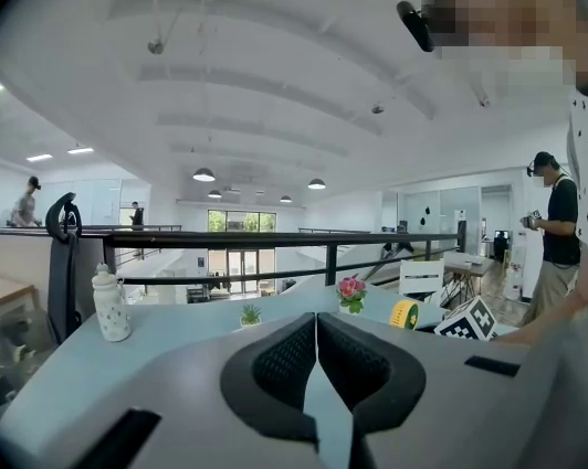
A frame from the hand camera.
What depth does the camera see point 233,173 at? ~5.88 metres.
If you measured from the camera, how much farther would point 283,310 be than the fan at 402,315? ~0.31 metres.
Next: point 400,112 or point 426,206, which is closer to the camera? Point 400,112.
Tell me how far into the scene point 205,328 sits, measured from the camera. ~0.44 metres.
